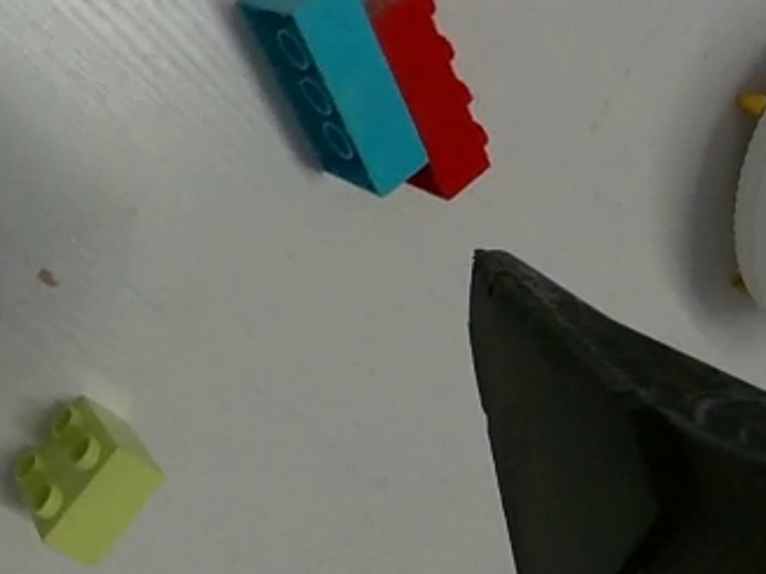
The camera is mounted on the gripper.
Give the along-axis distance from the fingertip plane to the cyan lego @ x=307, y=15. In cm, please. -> about 10.1 centimetres
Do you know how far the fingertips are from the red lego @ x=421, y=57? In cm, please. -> about 13.2 centimetres
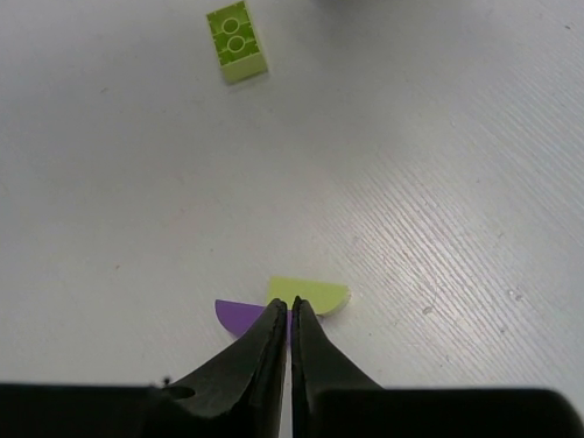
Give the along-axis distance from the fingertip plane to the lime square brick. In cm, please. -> about 26.0 centimetres
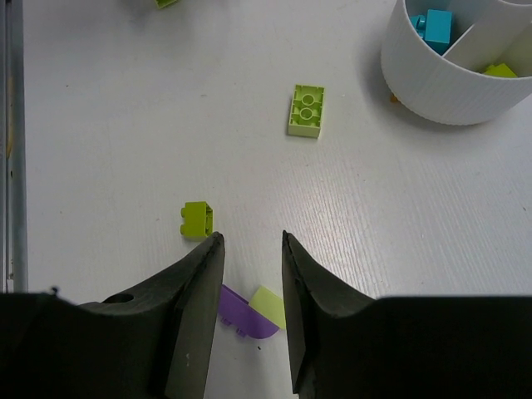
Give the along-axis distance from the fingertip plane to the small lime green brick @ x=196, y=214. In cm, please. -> about 9.6 centimetres
